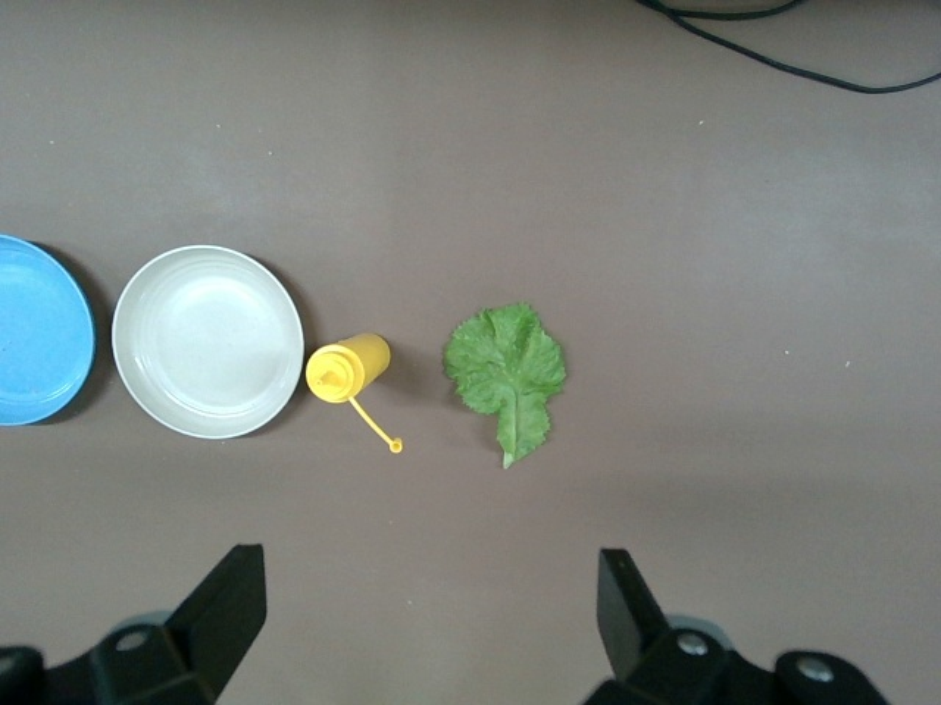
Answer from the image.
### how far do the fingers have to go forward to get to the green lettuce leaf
approx. 41.8 cm

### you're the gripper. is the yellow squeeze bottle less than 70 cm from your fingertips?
yes

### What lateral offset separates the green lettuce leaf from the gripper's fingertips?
4.9 cm to the right

